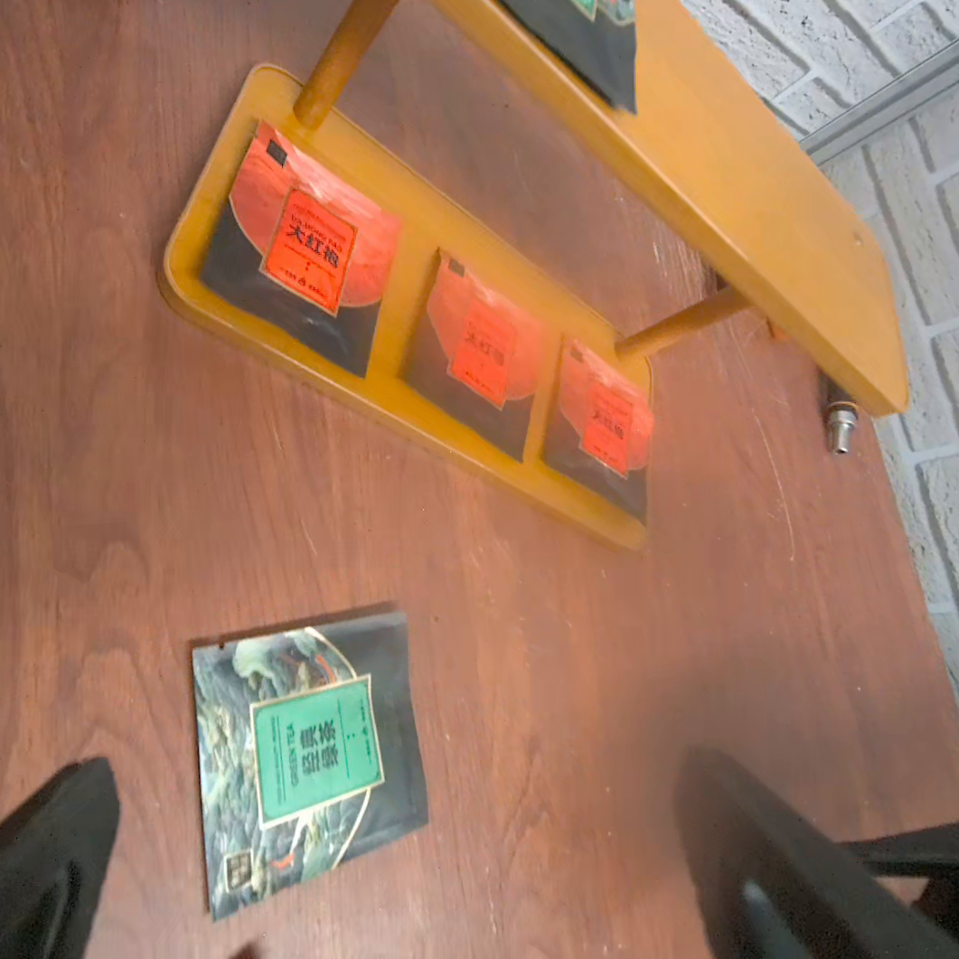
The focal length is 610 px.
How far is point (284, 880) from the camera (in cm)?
21.3
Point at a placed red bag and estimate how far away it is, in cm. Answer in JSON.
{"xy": [303, 245], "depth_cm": 27.2}
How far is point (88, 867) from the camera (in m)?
0.085
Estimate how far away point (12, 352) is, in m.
0.210
